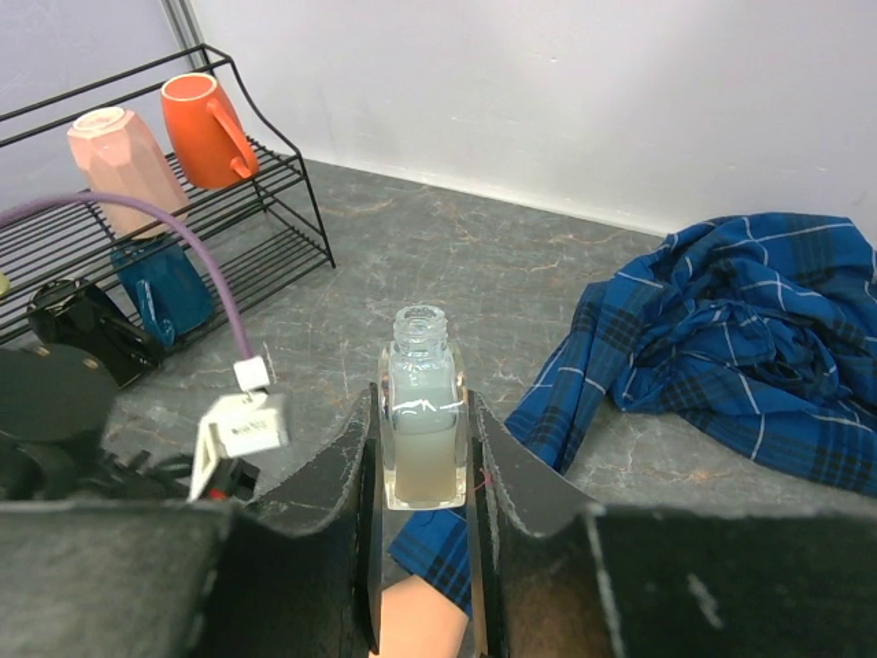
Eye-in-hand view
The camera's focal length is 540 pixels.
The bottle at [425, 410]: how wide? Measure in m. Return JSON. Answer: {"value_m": 0.019}
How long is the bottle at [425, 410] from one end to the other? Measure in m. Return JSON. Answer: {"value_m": 0.050}
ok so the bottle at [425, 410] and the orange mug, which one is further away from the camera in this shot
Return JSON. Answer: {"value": "orange mug"}
